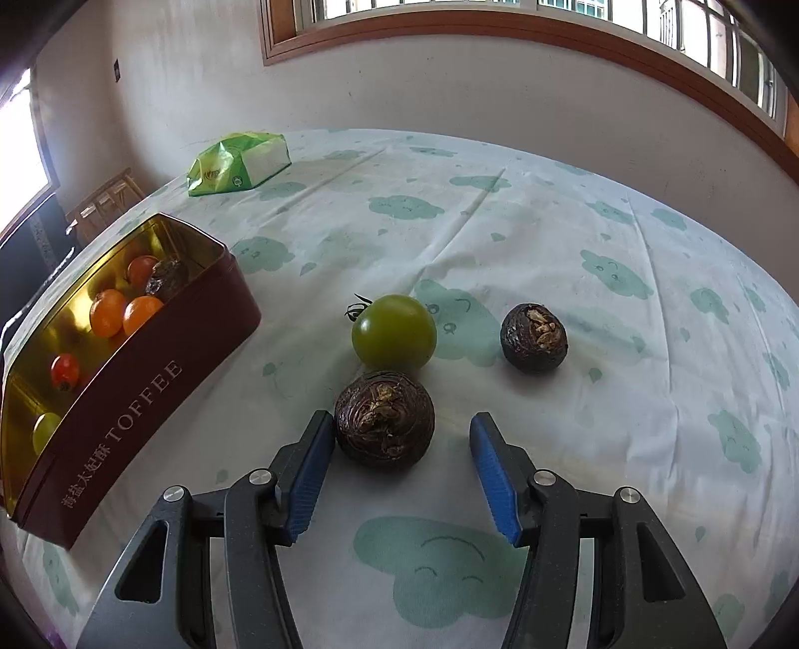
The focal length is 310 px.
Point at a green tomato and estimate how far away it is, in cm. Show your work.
Pixel: (395, 330)
Edge pixels: (351, 332), (436, 332)
Size in pixels = 436 - 351 = 85 px
Physical size: about 3.6 cm
Depth = focal length * physical size / size in pixels = 310 * 3.6 / 85 = 13.1 cm
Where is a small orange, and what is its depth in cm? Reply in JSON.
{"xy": [143, 307], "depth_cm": 14.6}
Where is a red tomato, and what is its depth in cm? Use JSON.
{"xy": [140, 269], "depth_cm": 18.7}
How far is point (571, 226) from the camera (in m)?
0.234
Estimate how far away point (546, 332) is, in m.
0.134
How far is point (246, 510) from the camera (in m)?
0.063
